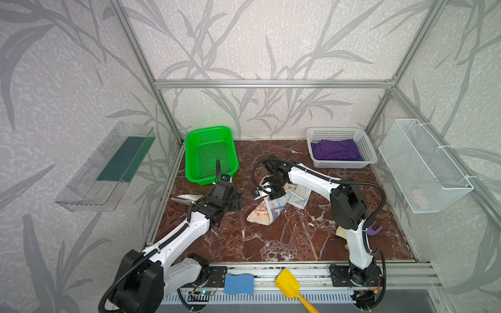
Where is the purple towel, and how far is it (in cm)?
(345, 149), 115.2 cm
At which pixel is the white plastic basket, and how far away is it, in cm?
(358, 134), 117.1 cm
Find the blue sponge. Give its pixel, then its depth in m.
(234, 283), 0.713 m
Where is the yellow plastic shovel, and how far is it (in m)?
(287, 283), 0.729 m
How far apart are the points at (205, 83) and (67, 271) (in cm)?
87.1
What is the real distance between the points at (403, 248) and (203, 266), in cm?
82.4
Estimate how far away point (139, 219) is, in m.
0.886
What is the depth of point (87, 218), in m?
0.627
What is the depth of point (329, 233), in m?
0.866
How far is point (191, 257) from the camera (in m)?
0.664
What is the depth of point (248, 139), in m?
1.258
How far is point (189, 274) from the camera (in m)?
0.597
